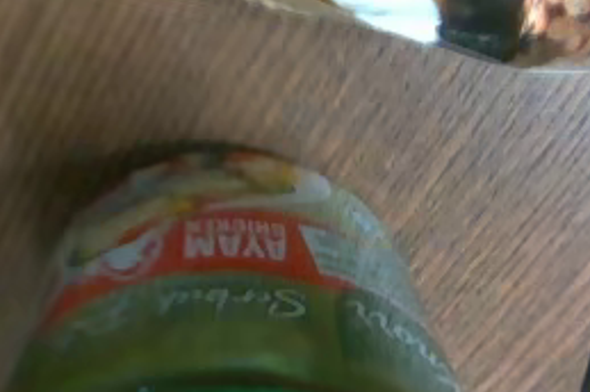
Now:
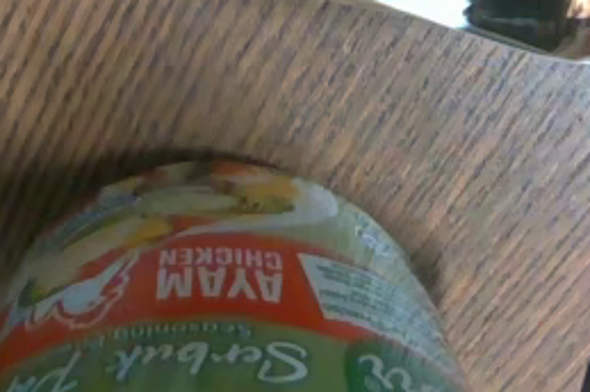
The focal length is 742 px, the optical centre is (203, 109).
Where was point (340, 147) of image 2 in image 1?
[334, 140]
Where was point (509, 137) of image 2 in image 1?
[478, 133]
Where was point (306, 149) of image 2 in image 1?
[305, 142]
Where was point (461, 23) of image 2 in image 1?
[434, 39]
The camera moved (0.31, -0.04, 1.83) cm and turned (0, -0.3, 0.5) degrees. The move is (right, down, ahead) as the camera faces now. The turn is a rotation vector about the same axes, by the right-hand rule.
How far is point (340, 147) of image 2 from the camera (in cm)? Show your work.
In image 1: (334, 140)
Lens distortion: small
Corrected for the turn = (334, 140) rotated by (0, 0.3, -0.5) degrees = (338, 139)
Shift in y = 139 − 147 = -8 px, too small to triangulate
Estimated depth ≈ 10.9 cm
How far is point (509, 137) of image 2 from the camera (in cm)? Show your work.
In image 1: (478, 133)
Lens distortion: small
Corrected for the turn = (478, 133) rotated by (0, 0.3, -0.5) degrees = (483, 131)
Shift in x = 483 − 509 = -26 px
Pixels from centre = 483 − 203 = 280 px
Depth = (focal length × move right − pixels from centre × move ahead) / shift = (742 × 0.31 − 280 × 1.83) / (-26) = (230.02 − 512.4) / (-26) = -282.38 / (-26) = 10.9 cm
